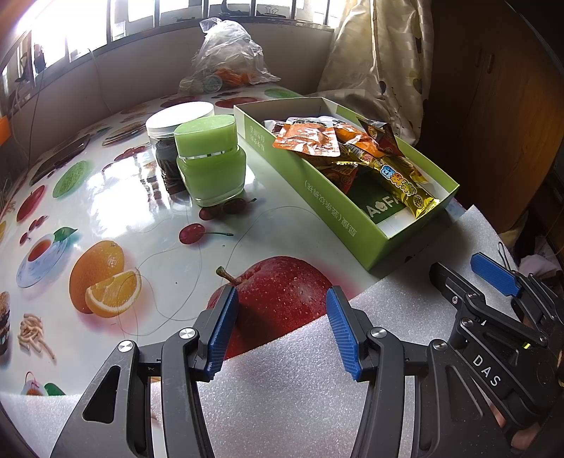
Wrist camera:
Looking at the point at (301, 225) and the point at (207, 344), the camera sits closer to the point at (207, 344).
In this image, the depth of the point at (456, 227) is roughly 0.17 m.
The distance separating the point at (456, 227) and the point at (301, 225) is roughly 0.17 m.
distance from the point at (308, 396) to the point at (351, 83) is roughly 0.82 m
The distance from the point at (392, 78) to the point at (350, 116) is 0.42 m.
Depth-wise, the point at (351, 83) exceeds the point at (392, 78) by 0.14 m.
